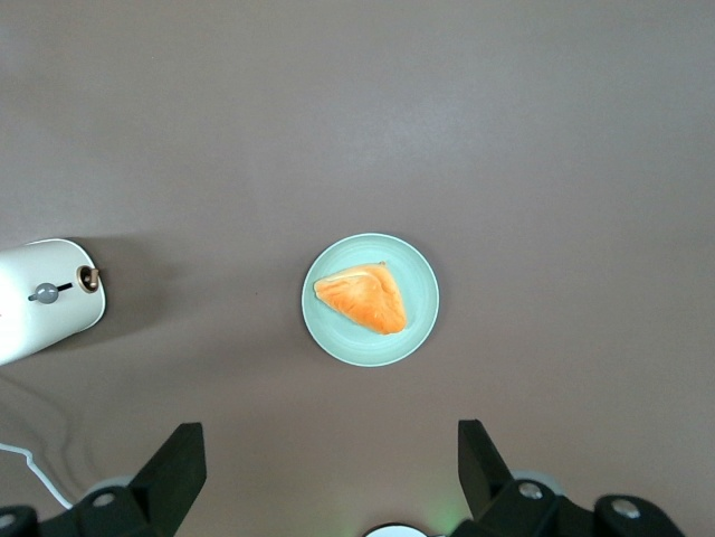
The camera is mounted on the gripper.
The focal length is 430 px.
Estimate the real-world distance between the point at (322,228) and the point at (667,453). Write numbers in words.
Sixty-nine centimetres.
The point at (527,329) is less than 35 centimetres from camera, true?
No.
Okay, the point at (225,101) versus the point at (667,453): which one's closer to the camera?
The point at (225,101).
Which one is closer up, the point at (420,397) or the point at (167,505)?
The point at (167,505).
